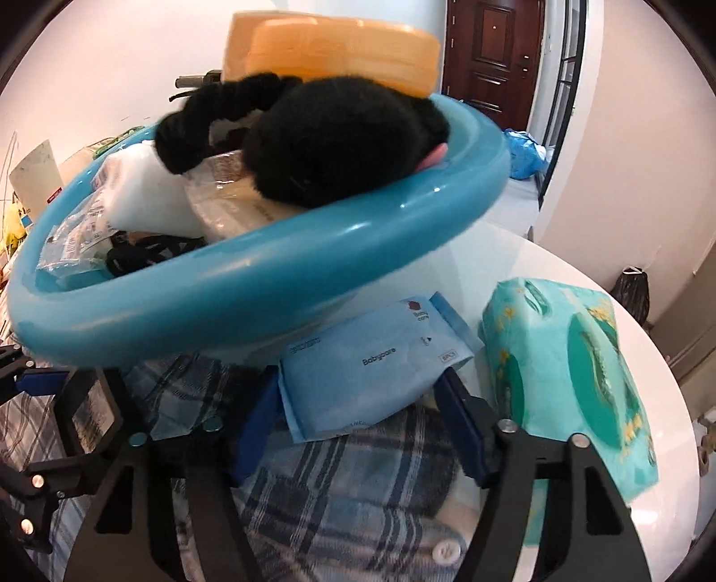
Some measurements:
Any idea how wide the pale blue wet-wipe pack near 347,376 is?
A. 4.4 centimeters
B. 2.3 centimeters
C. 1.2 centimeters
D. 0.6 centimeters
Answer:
A.
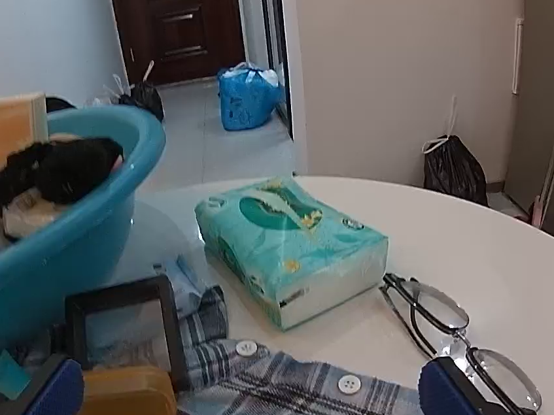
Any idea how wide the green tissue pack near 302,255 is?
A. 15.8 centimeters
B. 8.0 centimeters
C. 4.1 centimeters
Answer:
B.
